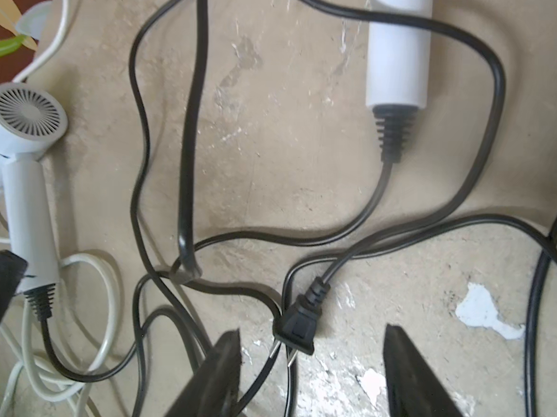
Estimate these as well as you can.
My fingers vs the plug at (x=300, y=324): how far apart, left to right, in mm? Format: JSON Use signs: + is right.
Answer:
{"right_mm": -7}
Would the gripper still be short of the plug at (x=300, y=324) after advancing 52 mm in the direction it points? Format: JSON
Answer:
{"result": true}
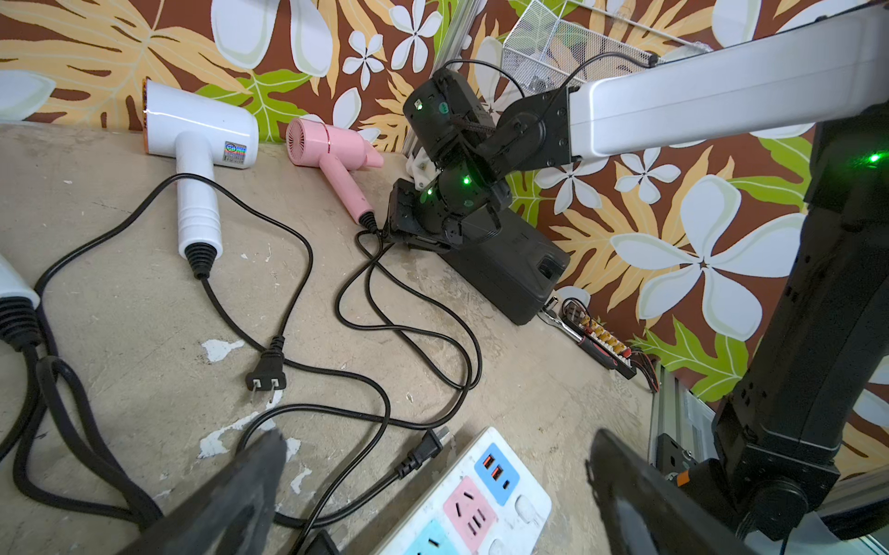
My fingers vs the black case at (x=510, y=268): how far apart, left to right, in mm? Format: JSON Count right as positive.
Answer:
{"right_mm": 102}
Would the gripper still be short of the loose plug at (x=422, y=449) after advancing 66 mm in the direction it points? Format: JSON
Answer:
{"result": true}
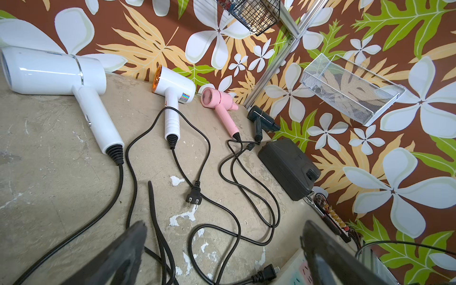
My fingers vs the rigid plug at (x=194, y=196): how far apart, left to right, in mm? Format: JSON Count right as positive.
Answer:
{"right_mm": -59}
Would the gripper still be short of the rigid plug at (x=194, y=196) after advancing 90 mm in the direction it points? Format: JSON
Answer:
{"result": true}
